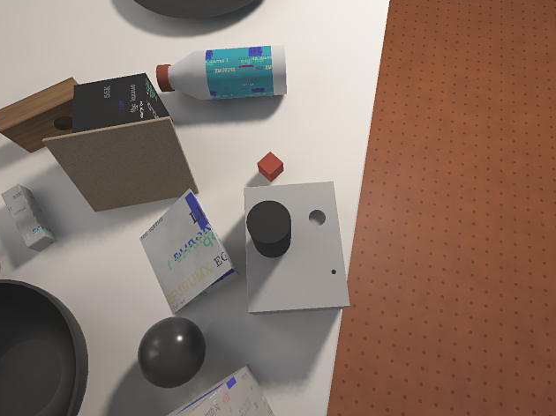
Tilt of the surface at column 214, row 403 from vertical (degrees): 0
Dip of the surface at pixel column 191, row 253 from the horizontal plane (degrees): 32
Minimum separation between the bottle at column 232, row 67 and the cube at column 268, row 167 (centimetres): 7
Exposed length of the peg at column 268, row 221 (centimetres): 5
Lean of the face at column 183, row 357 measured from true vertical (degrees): 53
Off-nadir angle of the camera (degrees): 20
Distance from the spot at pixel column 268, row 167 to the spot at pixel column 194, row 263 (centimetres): 12
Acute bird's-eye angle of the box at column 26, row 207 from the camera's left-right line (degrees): 53
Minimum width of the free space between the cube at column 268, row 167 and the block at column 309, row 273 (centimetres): 3
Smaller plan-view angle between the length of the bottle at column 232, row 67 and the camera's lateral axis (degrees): 3
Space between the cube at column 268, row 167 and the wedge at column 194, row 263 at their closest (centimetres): 7
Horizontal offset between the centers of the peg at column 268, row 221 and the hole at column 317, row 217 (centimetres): 4
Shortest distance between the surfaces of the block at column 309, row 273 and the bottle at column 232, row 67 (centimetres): 13
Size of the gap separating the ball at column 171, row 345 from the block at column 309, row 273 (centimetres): 5
